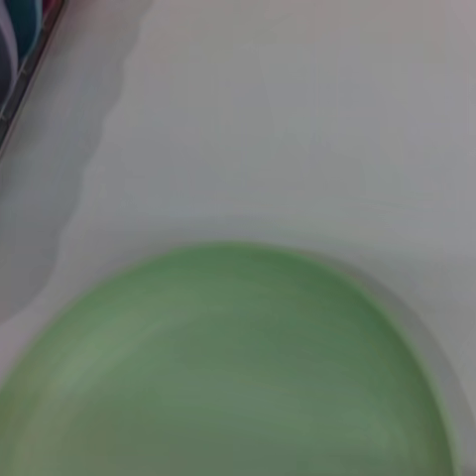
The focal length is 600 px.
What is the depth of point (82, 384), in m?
0.273
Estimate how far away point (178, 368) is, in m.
0.265
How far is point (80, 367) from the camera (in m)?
0.275
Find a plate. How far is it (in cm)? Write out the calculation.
Location: (217, 368)
Endpoints: (22, 359), (417, 359)
Size in the image = 417 - 22 = 395 px
Physical size ≈ 17.7 cm
Depth = focal length × physical size / size in the image = 600 × 17.7 / 395 = 26.9 cm
